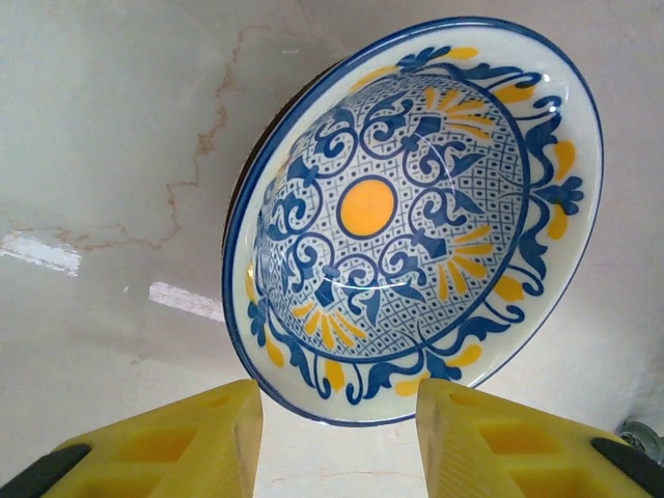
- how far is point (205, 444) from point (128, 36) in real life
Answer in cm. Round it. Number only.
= 12
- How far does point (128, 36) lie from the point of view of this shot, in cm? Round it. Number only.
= 13
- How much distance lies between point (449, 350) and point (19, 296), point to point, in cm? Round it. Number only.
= 16
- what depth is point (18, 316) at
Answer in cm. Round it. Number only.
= 15
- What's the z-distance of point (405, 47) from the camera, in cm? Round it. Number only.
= 9
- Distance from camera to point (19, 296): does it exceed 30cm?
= no
